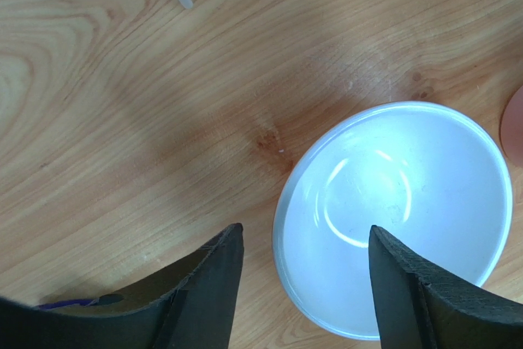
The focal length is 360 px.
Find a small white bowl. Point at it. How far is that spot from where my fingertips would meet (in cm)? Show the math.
Where the fingertips would meet: at (306, 237), depth ≈ 14.9 cm
Small white bowl: at (403, 171), depth ≈ 19.7 cm
Ahead = object depth - fingertip depth = 19.7 - 14.9 = 4.8 cm
Right of the fingertips ≈ 5.4 cm
Down from the fingertips ≈ -3.0 cm
Distance = √(ahead² + right² + down²) = √(4.8² + 5.4² + (-3.0)²) = 7.8 cm
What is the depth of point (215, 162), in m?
0.193
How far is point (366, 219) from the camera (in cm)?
20.4
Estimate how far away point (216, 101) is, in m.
0.184
